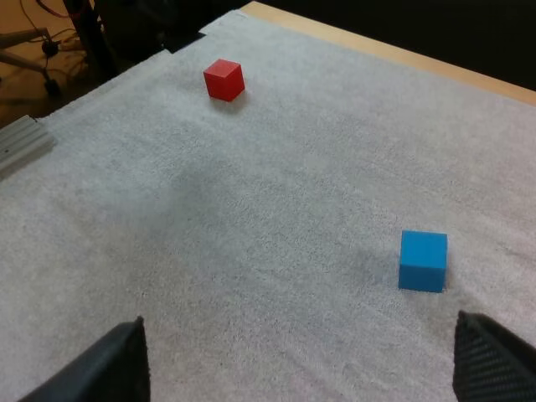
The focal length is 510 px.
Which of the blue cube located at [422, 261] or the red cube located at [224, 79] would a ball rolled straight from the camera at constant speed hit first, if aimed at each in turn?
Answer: the blue cube
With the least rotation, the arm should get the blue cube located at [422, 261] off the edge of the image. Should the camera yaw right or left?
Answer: left
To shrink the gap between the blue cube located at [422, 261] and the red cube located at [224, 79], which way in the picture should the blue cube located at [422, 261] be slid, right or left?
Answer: left
